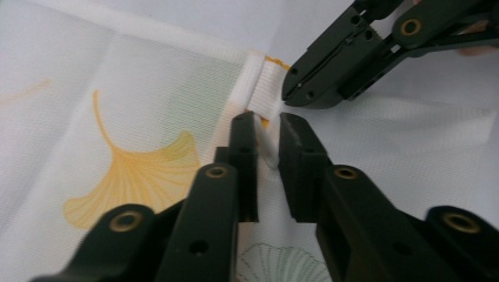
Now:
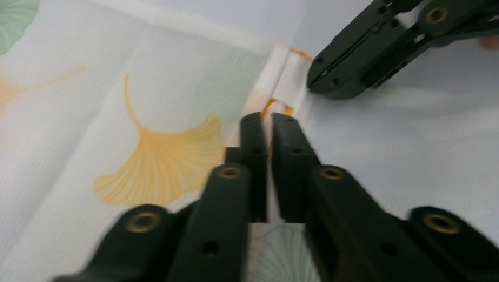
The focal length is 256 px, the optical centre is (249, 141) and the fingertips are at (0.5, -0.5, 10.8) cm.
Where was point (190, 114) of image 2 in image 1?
[163, 131]
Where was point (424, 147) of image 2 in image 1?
[402, 161]
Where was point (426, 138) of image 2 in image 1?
[406, 150]
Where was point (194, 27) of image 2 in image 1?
[165, 36]
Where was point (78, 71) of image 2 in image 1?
[42, 85]
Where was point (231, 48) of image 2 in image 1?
[203, 58]
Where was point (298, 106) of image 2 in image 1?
[273, 118]
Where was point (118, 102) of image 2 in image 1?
[87, 120]
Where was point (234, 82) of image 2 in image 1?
[208, 94]
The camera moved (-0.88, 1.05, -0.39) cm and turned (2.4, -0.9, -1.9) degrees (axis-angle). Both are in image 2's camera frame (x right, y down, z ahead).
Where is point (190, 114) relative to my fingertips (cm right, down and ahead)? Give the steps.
Same point in image 1: (163, 131)
Lens distortion: small
With the camera's turn undone = (163, 131) rotated by (-2.4, 0.9, 1.9) degrees = (168, 139)
Parallax in y = 139 - 114 = 25 px
Pixels from centre = 139 - 141 = -2 px
Depth = (focal length × move down - pixels from centre × move ahead) / parallax = (256 × 1.05 - (-2) × (-0.39)) / 25 = (268.8 - 0.78) / 25 = 268.02 / 25 = 10.7 cm
Right of the camera = (x - centre x) × depth / focal length = (190 - 249) × 10.7 / 256 = -2.5 cm
Down from the camera = (y - centre y) × depth / focal length = (114 - 141) × 10.7 / 256 = -1.1 cm
Offset = (right, down, depth) - fingertips = (-2.5, -1.1, 10.7) - (0.5, -0.5, 10.8) = (-3.0, -0.6, -0.1) cm
Would closing now pinch that exact spot? maybe
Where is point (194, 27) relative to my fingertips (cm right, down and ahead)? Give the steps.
Same point in image 1: (165, 36)
Lens distortion: small
With the camera's turn undone = (165, 36) rotated by (-2.4, 0.9, 1.9) degrees = (174, 46)
Parallax in x = 174 - 194 = -20 px
Pixels from centre = 174 - 249 = -75 px
Depth = (focal length × move right - pixels from centre × move ahead) / parallax = (256 × (-0.88) - (-75) × (-0.39)) / (-20) = (-225.28 - 29.25) / (-20) = -254.53 / (-20) = 12.7 cm
Right of the camera = (x - centre x) × depth / focal length = (194 - 249) × 12.7 / 256 = -2.7 cm
Down from the camera = (y - centre y) × depth / focal length = (27 - 141) × 12.7 / 256 = -5.7 cm
Offset = (right, down, depth) - fingertips = (-2.7, -5.7, 12.7) - (0.5, -0.5, 10.8) = (-3.2, -5.2, 1.9) cm
Would closing now pinch that exact spot? no
